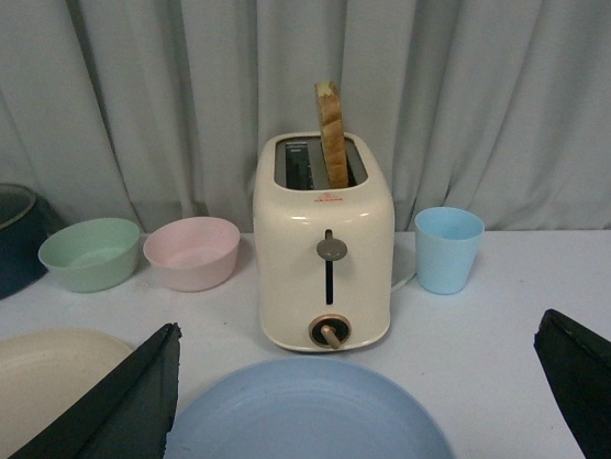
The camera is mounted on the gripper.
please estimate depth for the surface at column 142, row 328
Looks like 47.4 cm.
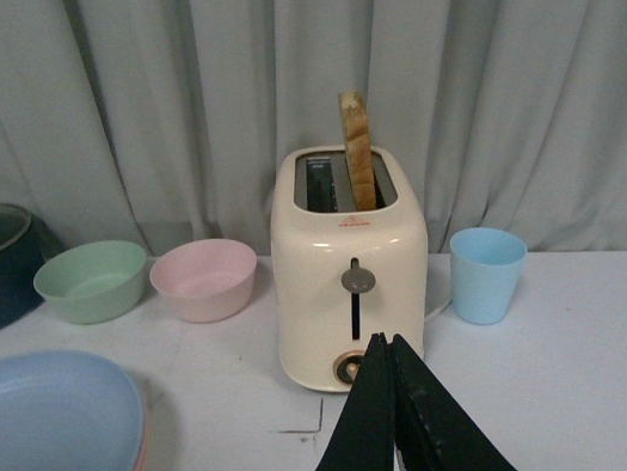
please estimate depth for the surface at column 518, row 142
Looks like 50.8 cm.
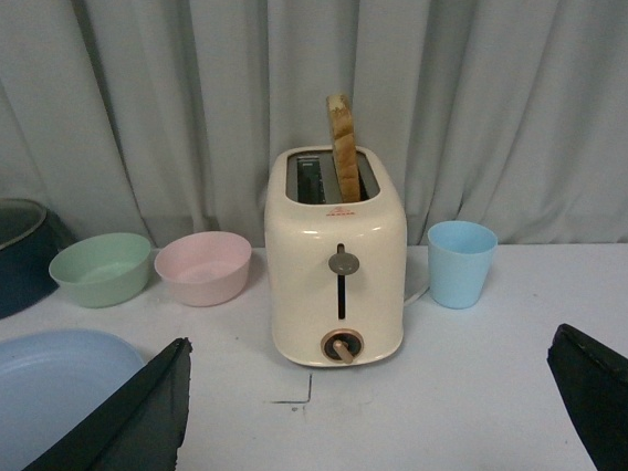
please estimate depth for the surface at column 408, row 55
Looks like 45.9 cm.
